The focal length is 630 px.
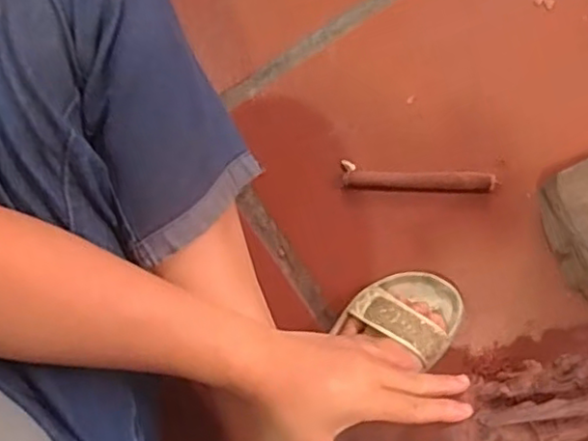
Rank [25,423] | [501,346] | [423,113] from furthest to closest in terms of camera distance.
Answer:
[423,113], [501,346], [25,423]

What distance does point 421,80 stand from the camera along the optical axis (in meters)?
0.617

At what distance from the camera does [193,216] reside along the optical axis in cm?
43.5

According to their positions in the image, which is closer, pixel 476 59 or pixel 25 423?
pixel 25 423

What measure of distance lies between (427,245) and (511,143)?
130mm

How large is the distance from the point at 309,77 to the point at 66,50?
28.1 centimetres

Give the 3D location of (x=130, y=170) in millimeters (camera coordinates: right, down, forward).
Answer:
(-96, -32, 426)

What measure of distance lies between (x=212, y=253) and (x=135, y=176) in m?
0.072

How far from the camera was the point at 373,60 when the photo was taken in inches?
24.70

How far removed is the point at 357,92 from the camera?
627 mm

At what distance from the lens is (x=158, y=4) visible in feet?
1.431

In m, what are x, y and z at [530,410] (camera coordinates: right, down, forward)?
(0.168, 0.135, 0.421)

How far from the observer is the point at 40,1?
1.300ft

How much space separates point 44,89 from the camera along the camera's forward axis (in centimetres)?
39.4

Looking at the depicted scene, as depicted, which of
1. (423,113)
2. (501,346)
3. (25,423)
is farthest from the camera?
(423,113)

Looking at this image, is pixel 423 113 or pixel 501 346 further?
pixel 423 113

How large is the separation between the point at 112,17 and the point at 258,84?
251 millimetres

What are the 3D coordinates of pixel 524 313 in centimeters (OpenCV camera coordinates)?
(21.7, 8.7, 55.9)

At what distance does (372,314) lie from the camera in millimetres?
543

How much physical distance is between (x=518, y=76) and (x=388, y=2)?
0.154 m

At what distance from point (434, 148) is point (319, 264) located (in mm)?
159

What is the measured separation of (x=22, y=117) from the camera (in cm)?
40.0
